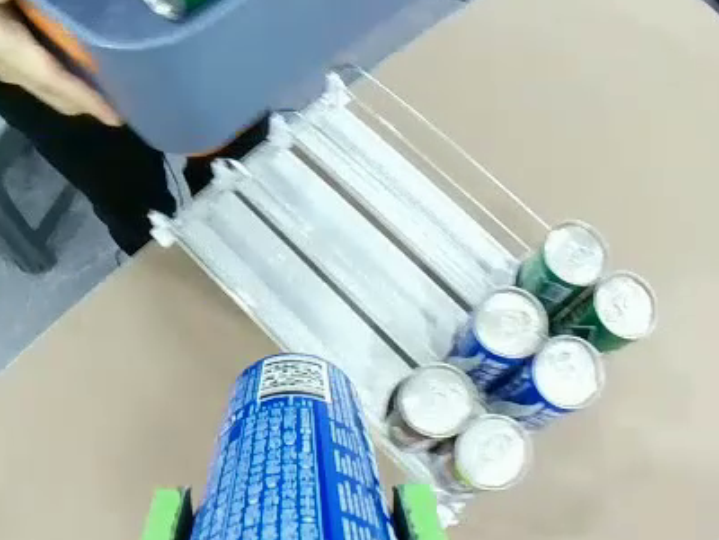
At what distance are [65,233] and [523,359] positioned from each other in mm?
1430

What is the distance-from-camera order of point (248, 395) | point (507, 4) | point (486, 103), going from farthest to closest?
point (507, 4) > point (486, 103) > point (248, 395)

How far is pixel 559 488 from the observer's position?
539 millimetres

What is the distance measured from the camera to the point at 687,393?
57.6 centimetres

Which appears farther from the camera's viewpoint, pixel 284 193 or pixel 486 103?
pixel 486 103

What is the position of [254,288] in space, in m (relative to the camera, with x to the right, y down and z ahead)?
(-0.096, 0.017, 0.584)

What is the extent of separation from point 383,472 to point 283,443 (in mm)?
421

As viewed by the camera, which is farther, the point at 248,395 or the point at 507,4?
the point at 507,4

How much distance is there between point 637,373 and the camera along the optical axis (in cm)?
58.0

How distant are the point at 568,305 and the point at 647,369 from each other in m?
0.166

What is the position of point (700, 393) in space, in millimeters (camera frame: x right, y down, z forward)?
(342, 116, 577)

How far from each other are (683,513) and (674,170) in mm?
366

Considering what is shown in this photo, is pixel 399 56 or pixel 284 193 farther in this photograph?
pixel 399 56

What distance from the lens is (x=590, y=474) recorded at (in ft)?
1.786

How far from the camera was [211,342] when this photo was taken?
22.35 inches

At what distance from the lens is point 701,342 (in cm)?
59.6

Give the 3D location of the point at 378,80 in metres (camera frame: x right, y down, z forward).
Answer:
(0.023, -0.205, 0.680)

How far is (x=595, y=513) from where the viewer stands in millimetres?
532

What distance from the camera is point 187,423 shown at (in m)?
0.540

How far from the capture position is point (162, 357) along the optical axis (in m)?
0.561

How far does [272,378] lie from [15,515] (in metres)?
0.469

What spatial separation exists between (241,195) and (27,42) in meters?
0.318

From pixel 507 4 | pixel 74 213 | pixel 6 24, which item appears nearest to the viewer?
pixel 6 24
